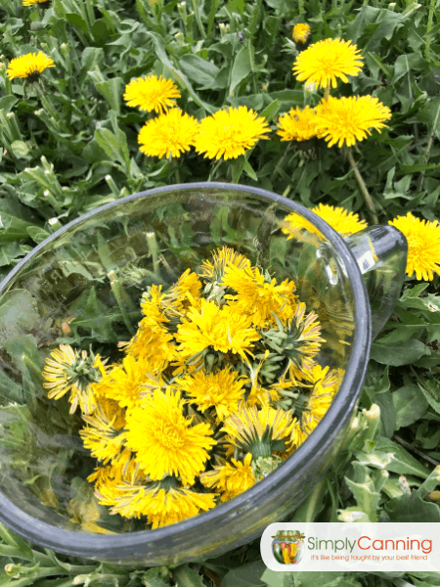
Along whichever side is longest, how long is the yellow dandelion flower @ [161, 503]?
4.5 cm.
